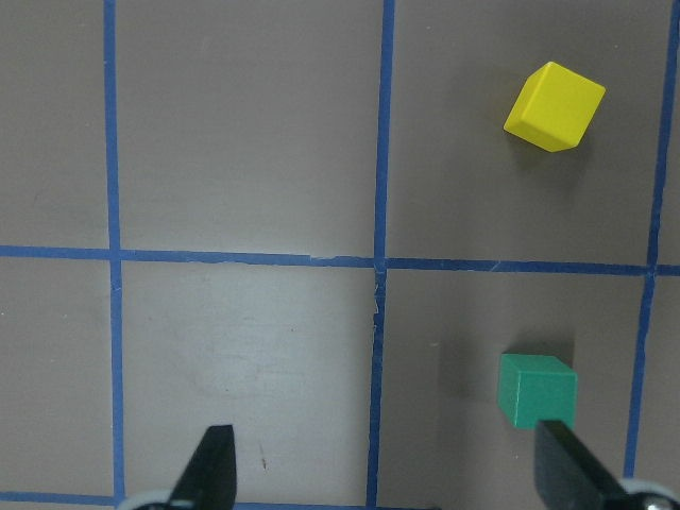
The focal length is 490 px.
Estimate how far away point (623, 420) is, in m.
0.46
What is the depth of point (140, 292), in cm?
44.9
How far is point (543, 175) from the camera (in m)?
0.43
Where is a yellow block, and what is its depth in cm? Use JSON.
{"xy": [554, 111], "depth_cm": 37.8}
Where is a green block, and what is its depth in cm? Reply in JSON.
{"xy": [537, 385], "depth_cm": 40.1}
